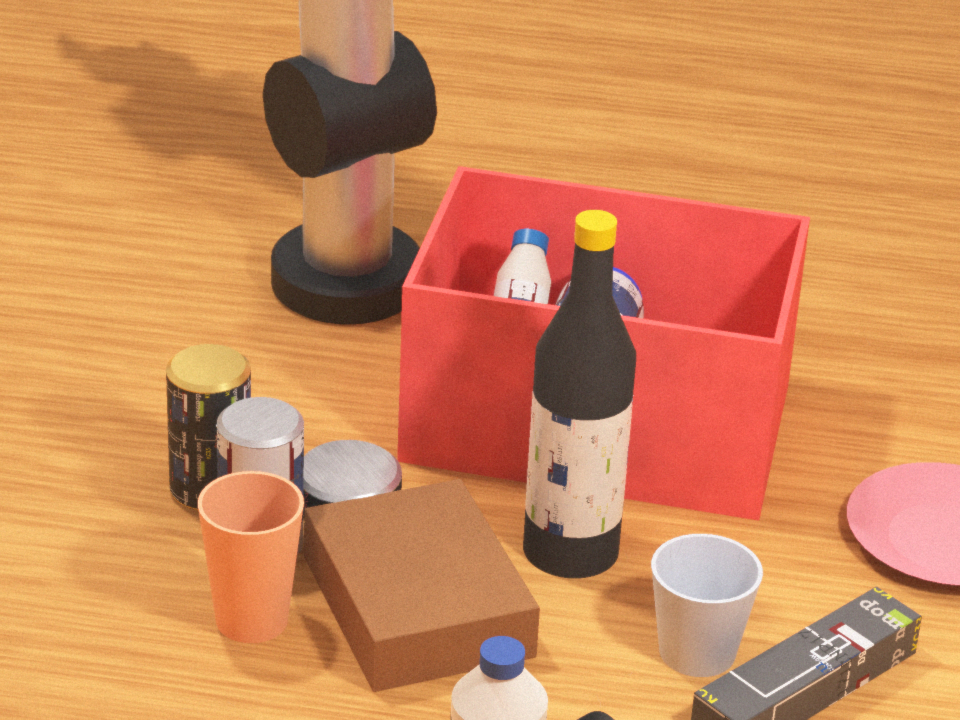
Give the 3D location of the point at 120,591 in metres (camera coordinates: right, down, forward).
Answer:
(-0.274, 0.177, 2.001)

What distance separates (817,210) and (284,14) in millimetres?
657

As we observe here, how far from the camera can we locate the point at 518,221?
7.334 feet

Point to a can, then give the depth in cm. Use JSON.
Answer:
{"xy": [198, 413], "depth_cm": 203.2}

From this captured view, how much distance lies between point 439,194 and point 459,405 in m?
0.456

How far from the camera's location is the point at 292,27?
280.6 cm

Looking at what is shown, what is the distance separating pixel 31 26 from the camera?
278.2cm

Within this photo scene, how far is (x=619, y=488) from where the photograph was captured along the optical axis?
2011mm

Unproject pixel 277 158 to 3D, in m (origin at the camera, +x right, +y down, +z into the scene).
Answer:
(-0.198, -0.197, 2.568)

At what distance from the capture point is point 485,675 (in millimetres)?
1749

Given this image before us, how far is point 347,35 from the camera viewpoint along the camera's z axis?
2.202m

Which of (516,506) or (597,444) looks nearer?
(597,444)

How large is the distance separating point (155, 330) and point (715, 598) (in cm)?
60.4

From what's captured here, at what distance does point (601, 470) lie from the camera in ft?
6.510

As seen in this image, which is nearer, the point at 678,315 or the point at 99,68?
the point at 678,315

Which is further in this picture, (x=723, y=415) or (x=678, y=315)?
(x=678, y=315)

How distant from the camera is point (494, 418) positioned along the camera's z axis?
211.2cm

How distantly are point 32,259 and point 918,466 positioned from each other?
2.709 feet

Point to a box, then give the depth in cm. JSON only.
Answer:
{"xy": [417, 582], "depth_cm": 194.7}
